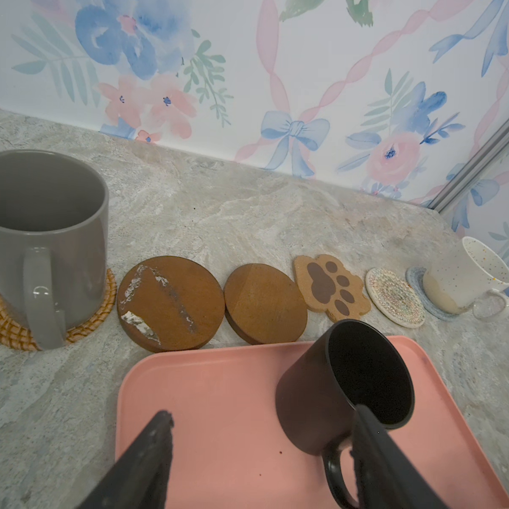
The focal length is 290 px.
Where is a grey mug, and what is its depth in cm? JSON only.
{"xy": [30, 197], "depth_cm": 21.7}
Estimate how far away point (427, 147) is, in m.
0.667
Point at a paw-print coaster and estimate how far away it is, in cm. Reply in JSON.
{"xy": [330, 287], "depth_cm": 40.9}
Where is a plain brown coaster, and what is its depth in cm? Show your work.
Pixel: (169, 294)
Edges: (117, 308), (223, 298)
Apparent span = sqrt((223 - 117)^2 + (308 - 298)^2) = 106 px
True span: about 10.7 cm
Depth = focal length * true span / apparent span = 290 * 10.7 / 106 = 29.3 cm
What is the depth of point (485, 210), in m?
0.718
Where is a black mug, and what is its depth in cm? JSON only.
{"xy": [350, 370], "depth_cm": 28.0}
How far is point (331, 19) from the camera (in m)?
0.440
